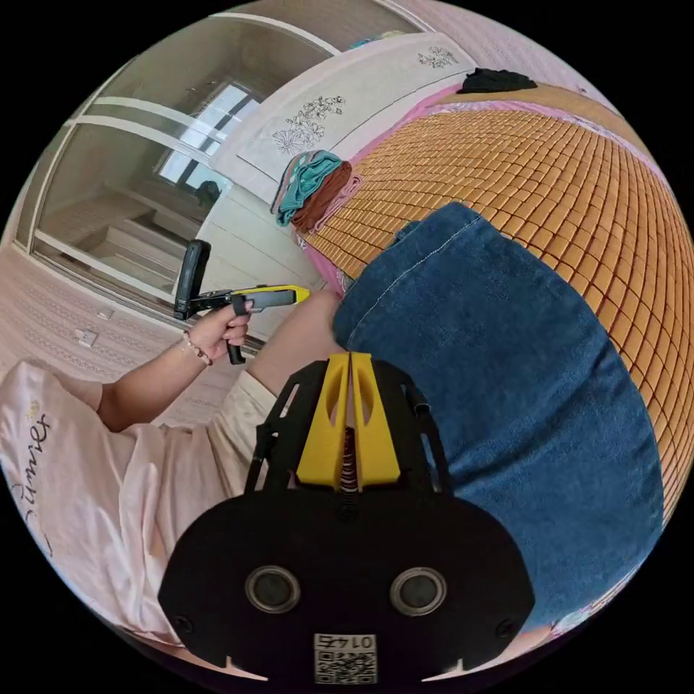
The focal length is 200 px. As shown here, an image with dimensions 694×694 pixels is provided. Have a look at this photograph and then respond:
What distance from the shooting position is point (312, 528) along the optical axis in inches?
1.58

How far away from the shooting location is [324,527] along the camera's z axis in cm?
4.1
